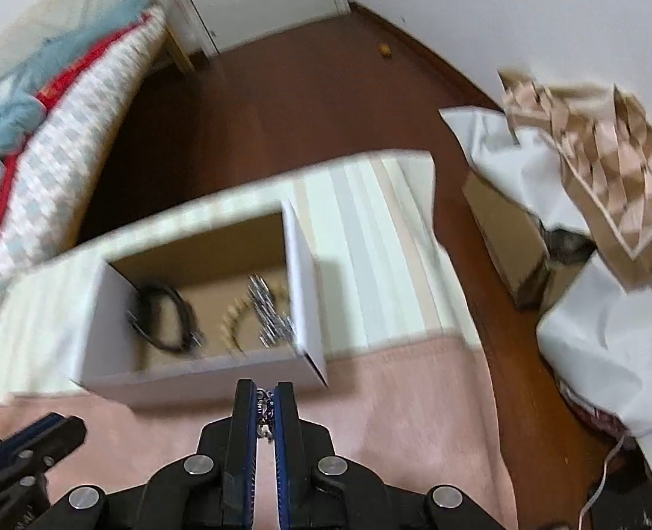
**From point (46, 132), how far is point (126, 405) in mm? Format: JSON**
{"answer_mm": 804}

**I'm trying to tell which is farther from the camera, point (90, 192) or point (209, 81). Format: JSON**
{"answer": "point (209, 81)"}

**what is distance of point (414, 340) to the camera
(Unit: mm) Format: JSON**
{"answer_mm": 266}

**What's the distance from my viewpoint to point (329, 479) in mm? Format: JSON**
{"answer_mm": 69}

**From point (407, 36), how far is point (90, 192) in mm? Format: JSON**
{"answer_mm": 1449}

